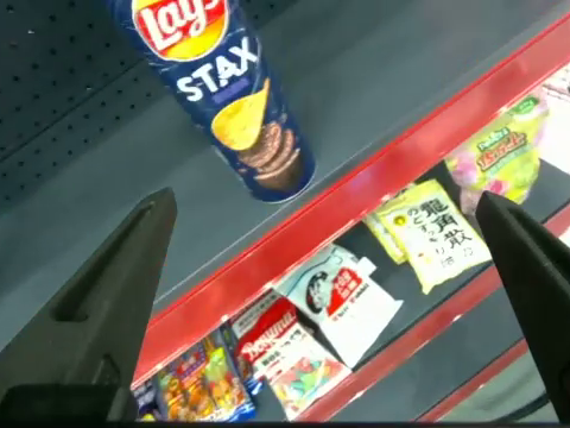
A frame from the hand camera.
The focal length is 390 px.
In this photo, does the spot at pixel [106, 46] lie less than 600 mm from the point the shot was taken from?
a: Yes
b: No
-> a
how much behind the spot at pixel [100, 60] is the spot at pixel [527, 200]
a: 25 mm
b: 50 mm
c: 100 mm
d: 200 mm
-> d
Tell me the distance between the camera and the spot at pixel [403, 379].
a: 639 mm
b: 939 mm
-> b
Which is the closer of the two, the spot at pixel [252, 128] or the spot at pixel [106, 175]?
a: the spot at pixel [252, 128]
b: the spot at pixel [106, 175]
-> a
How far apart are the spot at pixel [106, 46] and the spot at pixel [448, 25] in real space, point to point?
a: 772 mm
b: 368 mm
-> b
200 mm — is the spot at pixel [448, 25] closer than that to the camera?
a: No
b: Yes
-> a
